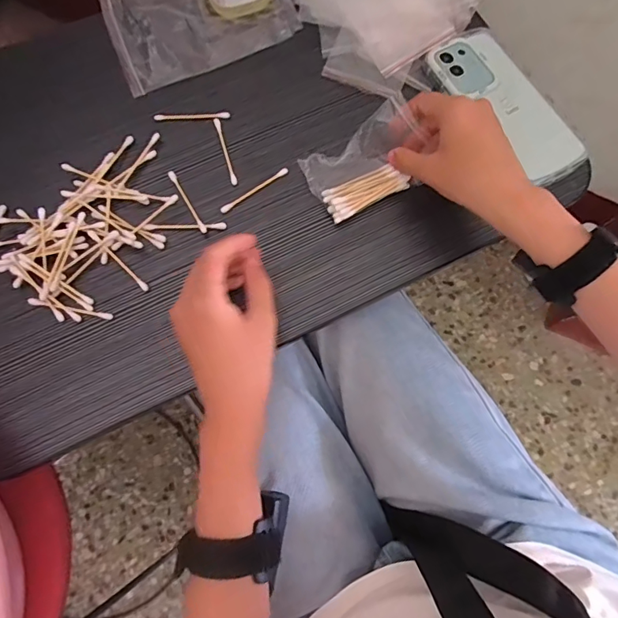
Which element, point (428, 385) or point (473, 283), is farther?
point (473, 283)

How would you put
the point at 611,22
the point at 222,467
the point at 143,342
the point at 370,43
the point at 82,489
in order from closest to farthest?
the point at 222,467 → the point at 143,342 → the point at 370,43 → the point at 611,22 → the point at 82,489

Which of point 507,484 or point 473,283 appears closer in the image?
point 507,484

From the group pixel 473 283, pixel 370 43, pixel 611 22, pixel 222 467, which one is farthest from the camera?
pixel 473 283

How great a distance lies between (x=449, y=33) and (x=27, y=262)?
0.43m

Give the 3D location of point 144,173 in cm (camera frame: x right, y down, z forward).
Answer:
(-14.6, -12.0, 39.6)

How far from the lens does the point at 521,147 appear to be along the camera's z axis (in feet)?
1.36

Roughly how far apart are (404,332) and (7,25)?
3.919ft

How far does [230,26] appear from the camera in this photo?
439 millimetres

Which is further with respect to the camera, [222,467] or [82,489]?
[82,489]

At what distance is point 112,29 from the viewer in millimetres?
429

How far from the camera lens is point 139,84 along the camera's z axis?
0.42m

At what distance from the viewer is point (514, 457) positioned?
0.40m

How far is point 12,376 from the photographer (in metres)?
0.35

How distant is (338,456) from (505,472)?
0.14m

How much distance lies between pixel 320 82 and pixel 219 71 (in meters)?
0.10

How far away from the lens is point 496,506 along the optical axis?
360mm

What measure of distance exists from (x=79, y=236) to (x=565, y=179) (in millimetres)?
434

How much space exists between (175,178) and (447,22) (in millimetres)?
294

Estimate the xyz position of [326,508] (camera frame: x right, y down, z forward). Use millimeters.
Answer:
(15, 168, 378)

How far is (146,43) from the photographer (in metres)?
0.43

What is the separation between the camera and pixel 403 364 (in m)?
0.39

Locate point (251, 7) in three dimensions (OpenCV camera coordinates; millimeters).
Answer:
(-58, -303, 450)
